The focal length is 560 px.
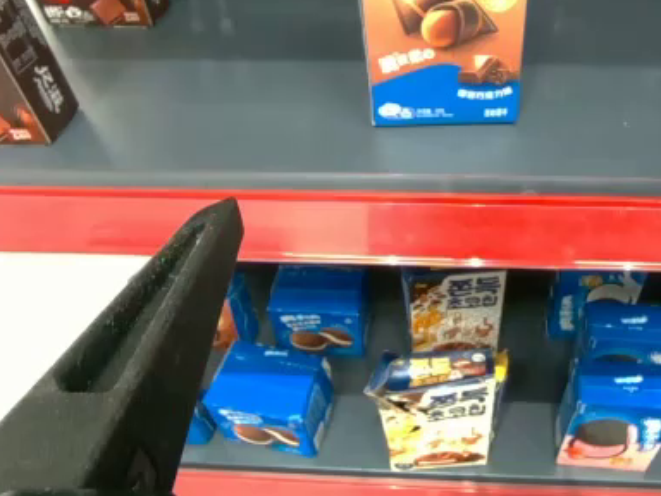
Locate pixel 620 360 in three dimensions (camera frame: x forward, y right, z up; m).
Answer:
(0.512, 0.275, -0.108)

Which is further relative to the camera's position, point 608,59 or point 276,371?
point 276,371

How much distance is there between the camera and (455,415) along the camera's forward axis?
1.682ft

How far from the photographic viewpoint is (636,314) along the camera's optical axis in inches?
20.65

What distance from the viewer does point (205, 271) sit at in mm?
111

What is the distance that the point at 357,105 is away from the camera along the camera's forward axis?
338mm

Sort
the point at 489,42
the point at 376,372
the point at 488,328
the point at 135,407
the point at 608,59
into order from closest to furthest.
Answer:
the point at 135,407 < the point at 489,42 < the point at 608,59 < the point at 376,372 < the point at 488,328

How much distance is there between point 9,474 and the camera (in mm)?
73

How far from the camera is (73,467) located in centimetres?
7.3

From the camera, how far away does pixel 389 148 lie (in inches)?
11.96

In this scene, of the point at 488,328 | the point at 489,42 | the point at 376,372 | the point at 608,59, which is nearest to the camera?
the point at 489,42

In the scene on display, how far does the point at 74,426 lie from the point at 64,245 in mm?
287

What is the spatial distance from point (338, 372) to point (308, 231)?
1.353 feet

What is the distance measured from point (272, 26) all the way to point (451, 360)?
310mm

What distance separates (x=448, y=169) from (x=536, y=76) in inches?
4.38

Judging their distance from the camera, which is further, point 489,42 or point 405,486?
point 405,486

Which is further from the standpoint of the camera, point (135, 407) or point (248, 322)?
point (248, 322)

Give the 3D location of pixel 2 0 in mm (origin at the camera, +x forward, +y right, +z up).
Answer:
(318, -165, 126)

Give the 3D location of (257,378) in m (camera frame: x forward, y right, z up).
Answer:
(0.603, -0.074, -0.133)

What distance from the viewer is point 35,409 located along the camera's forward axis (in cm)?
8.1

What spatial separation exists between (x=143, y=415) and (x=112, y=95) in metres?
0.337

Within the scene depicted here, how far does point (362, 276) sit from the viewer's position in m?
0.673

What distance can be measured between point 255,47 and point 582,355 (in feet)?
1.329
